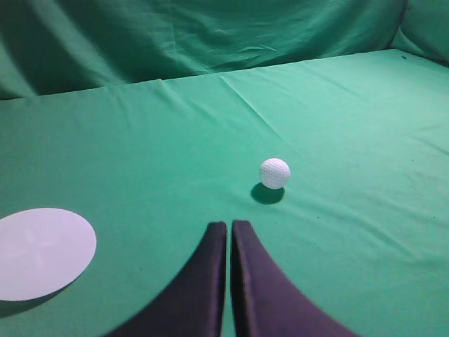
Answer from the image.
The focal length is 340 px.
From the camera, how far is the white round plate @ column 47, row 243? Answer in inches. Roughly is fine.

Estimated at 15 inches.

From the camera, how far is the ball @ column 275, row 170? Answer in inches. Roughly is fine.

Estimated at 17 inches.

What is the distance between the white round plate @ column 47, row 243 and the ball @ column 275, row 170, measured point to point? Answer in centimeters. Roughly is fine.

I get 27 centimeters.

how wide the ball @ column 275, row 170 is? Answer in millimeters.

Just about 38 millimeters.

